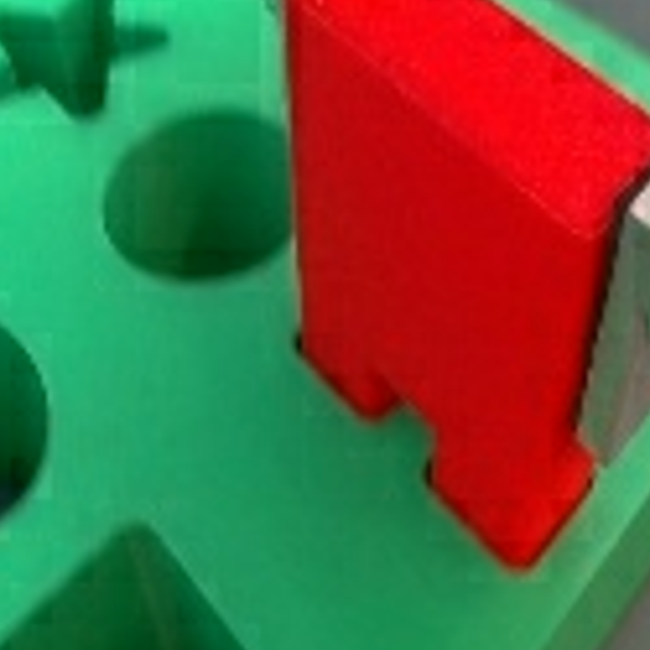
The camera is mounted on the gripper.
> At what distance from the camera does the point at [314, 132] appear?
Roughly 0.143 m from the viewpoint.
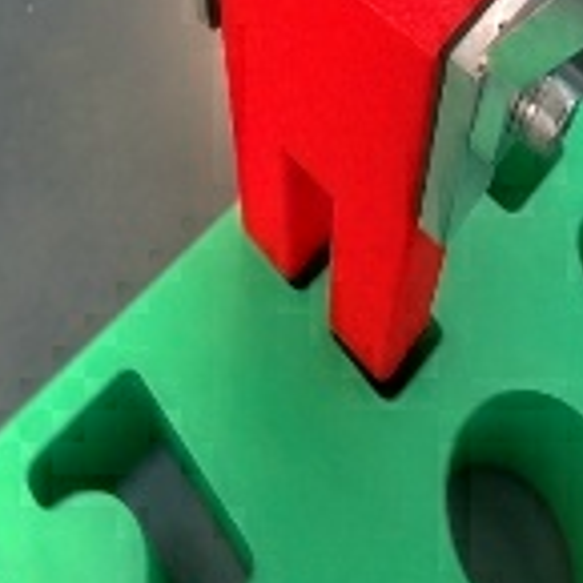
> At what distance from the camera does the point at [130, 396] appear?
Roughly 0.206 m from the viewpoint.
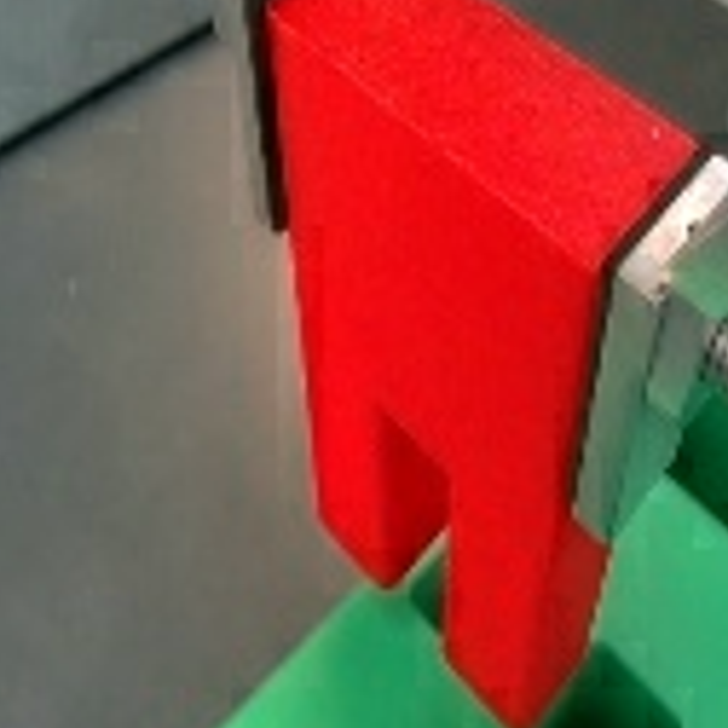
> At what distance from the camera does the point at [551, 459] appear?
Roughly 0.131 m from the viewpoint.
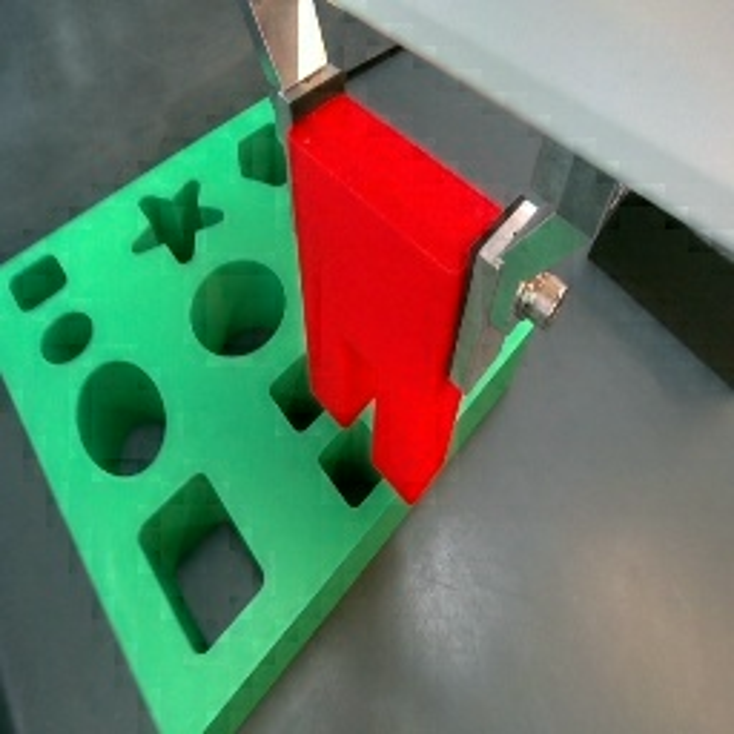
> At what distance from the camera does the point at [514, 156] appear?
Roughly 0.393 m from the viewpoint.
